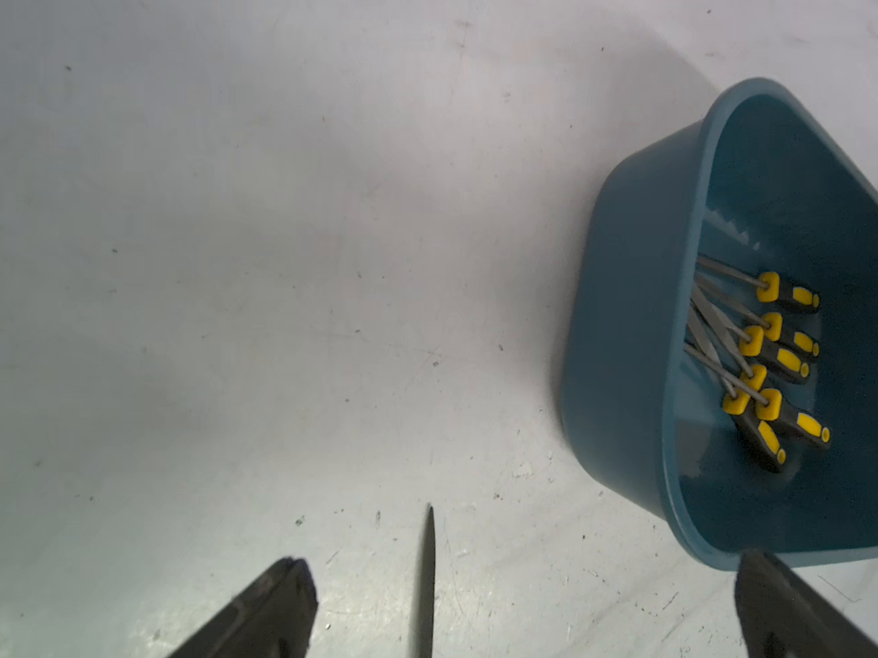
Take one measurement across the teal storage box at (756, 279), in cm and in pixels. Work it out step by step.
Actual size ≈ 16.0 cm
Endpoints: (722, 568), (779, 85)
Size in the image = √((779 − 722)² + (568 − 85)²) = 486 px
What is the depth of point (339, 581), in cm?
14.5
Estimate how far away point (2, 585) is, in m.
0.102
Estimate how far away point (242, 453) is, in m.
0.129
